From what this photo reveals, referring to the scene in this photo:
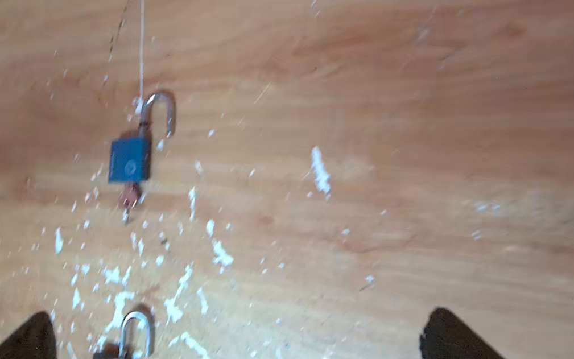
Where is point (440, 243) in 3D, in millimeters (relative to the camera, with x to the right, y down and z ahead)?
(83, 31, 232)

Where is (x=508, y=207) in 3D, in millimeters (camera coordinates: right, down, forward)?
(114, 11, 222)

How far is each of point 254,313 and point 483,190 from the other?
15.6 centimetres

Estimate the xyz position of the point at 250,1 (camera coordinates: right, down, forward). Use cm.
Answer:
(-3.0, -13.5, 29.2)

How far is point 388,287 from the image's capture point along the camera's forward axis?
0.788 ft

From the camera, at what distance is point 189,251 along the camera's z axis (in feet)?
0.960

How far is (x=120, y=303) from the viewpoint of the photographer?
31.2 cm

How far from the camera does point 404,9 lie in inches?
9.74

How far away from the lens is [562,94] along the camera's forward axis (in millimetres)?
216

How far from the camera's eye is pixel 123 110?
0.332m

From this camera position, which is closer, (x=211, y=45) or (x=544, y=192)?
(x=544, y=192)

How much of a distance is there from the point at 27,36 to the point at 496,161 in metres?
0.482

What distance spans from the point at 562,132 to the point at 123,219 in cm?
30.4

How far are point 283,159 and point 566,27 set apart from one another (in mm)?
175

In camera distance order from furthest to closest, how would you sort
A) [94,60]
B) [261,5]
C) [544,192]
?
[94,60], [261,5], [544,192]

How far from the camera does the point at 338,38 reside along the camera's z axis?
0.861 ft

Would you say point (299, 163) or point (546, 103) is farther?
point (299, 163)

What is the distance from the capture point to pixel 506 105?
225 millimetres

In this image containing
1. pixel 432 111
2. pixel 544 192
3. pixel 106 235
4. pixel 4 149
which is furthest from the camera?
pixel 4 149

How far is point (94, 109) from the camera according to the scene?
1.138 feet

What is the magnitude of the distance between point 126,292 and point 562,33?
1.093 feet

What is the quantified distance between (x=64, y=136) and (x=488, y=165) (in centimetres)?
35.9

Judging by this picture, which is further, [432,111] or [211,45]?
[211,45]
